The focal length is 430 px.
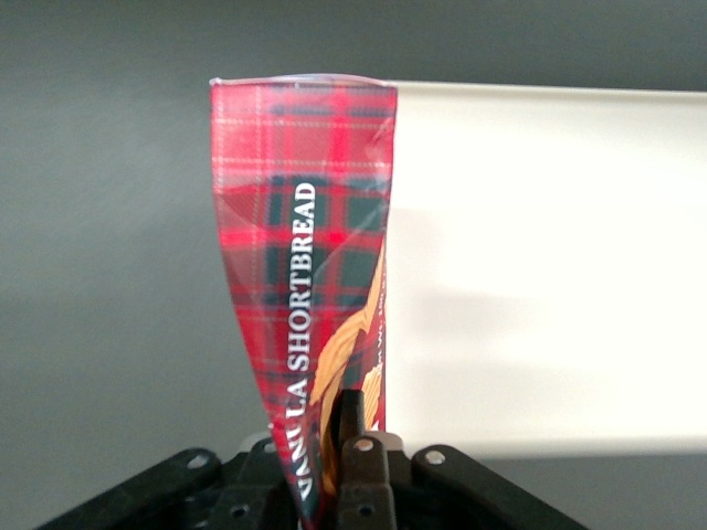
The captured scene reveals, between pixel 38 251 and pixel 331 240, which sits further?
pixel 38 251

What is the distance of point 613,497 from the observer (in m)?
0.347

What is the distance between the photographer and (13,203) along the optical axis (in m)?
0.298

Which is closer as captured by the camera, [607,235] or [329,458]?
[329,458]

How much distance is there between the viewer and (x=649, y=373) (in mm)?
341

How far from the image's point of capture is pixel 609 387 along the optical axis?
1.114 ft

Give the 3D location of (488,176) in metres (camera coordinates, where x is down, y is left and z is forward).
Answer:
(-0.071, -0.098, 0.318)

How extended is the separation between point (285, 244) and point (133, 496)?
0.217 ft

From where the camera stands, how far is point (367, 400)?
15.5cm

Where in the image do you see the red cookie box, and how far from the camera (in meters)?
(304,254), 0.097 meters

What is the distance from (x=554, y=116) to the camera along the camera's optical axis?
1.041 ft

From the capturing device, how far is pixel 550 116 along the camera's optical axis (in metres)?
0.317

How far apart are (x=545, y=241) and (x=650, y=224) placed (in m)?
0.085

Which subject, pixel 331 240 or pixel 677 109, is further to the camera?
pixel 677 109

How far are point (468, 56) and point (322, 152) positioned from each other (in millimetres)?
265

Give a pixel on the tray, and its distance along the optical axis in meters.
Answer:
[541, 266], 0.327 meters

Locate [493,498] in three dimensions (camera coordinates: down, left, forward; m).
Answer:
(0.049, -0.030, 0.092)

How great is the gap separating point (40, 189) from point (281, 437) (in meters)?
0.300

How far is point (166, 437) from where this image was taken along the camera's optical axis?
0.318 meters
